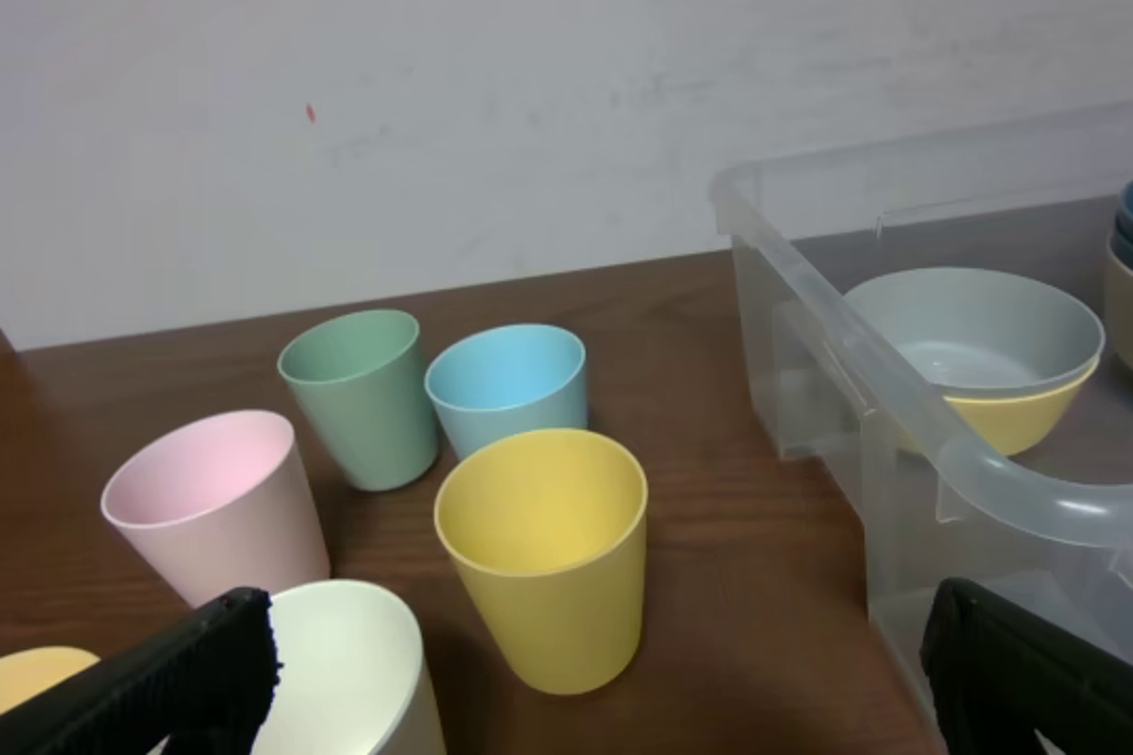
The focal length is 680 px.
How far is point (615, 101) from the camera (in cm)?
52.6
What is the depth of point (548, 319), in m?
0.537
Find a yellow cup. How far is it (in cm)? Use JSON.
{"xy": [542, 502], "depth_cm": 28.5}
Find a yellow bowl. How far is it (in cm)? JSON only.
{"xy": [19, 674], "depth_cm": 21.1}
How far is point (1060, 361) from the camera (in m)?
0.327
